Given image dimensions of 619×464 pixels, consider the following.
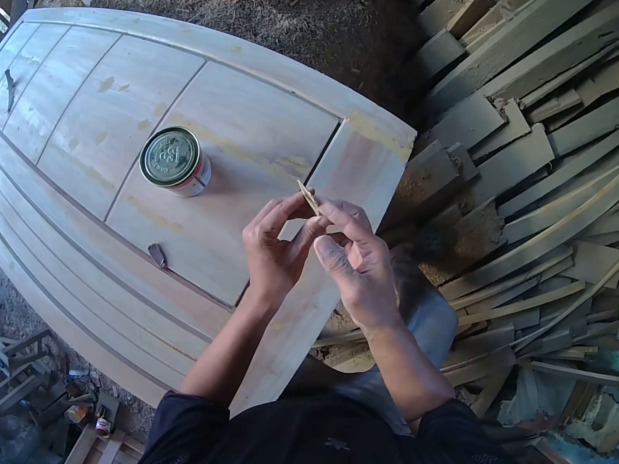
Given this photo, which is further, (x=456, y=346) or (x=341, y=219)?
(x=456, y=346)

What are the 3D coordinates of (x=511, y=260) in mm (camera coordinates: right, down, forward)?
(900, 121, 939)

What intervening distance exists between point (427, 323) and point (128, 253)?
28.21 inches

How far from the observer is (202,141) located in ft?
1.642

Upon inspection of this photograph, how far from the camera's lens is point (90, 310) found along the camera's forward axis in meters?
0.439

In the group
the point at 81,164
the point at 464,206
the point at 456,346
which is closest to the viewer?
the point at 81,164

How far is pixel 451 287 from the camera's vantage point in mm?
1082

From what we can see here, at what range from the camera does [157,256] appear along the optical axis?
47.8 cm

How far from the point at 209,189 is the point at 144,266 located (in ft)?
0.692

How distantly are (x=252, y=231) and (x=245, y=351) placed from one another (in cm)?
17.7

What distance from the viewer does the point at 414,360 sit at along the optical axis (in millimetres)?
293

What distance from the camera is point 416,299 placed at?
0.721 m

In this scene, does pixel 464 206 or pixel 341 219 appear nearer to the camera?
pixel 341 219

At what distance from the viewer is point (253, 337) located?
350mm

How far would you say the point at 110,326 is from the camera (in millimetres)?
451

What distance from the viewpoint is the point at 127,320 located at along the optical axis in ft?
1.514

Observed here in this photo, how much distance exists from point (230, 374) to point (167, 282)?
0.246m

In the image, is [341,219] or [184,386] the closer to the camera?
[341,219]

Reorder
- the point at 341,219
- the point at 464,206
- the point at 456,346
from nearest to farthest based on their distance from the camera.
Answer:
the point at 341,219
the point at 464,206
the point at 456,346

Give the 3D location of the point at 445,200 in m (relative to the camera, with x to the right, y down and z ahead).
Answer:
(0.551, -0.126, 0.983)

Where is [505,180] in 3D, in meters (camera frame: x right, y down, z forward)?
(0.820, -0.212, 0.883)

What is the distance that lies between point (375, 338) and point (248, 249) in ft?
0.607

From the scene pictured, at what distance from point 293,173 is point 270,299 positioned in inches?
11.17
